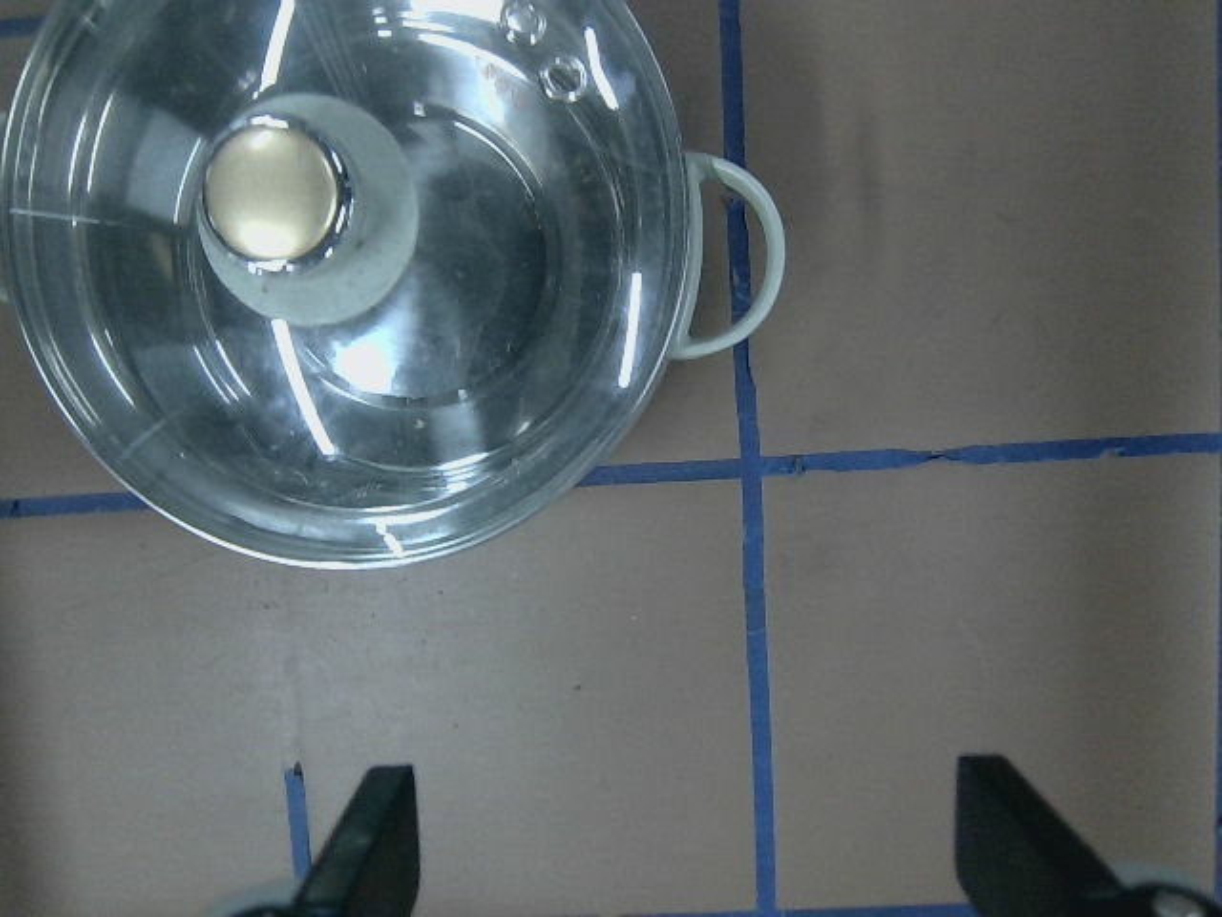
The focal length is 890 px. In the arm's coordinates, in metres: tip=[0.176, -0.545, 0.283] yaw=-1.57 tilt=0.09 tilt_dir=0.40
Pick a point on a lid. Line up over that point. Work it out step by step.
Lid: at (478, 268)
Going straight down, the gripper lands at: (662, 558)
Offset right in the image: about -0.079 m
Offset up in the image: about 0.137 m
Image right, in the arm's axes = (cos(yaw), sin(yaw)) = (cos(-1.57), sin(-1.57)) = (0.001, -1.000)
Image up, in the arm's axes = (-sin(yaw), cos(yaw)) = (1.000, 0.001)
Move = offset right * image right + offset up * image up = -0.079 * (0.001, -1.000) + 0.137 * (1.000, 0.001) = (0.137, 0.079) m
New position = tip + move = (0.176, -0.545) + (0.137, 0.079) = (0.313, -0.466) m
Distance to move = sqrt(0.137^2 + 0.079^2) = 0.158 m
Lined up already (within 0.02 m)? 0.158 >= 0.02, so no
